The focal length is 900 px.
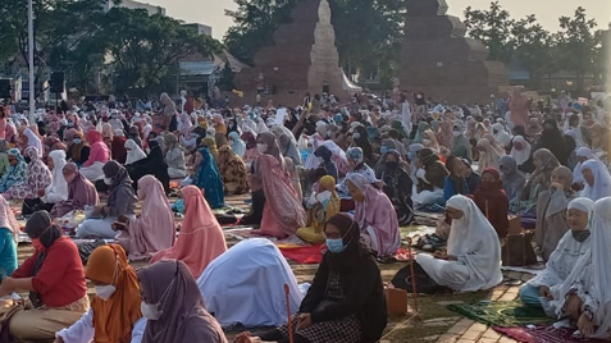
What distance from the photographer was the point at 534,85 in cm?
5173

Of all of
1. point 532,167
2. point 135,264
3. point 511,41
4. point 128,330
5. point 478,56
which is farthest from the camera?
point 511,41

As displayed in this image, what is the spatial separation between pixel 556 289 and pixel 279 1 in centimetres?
5240

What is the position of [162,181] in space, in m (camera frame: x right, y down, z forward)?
(-2.23, 0.15, 13.86)

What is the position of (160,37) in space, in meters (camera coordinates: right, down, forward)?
(-7.08, -6.54, 43.87)

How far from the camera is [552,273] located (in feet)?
22.3

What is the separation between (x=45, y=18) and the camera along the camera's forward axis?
140 feet

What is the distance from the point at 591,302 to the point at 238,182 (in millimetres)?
9498

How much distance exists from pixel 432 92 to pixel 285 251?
105 feet

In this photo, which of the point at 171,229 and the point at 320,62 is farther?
the point at 320,62

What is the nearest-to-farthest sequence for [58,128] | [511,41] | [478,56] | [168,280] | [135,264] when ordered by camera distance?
[168,280], [135,264], [58,128], [478,56], [511,41]

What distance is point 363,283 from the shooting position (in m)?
5.72

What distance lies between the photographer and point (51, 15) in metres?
42.6

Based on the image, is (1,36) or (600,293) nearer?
(600,293)

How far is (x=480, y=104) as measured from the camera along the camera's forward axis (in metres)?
38.8

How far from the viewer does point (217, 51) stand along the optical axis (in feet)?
147

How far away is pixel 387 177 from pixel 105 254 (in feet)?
22.7

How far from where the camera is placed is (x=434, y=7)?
40890mm

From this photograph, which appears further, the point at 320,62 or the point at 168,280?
the point at 320,62

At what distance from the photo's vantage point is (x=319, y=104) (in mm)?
36797

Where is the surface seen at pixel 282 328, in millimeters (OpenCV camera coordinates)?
(-148, 1008, 5756)

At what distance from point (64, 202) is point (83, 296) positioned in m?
5.83

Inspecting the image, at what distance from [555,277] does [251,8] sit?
52636 millimetres
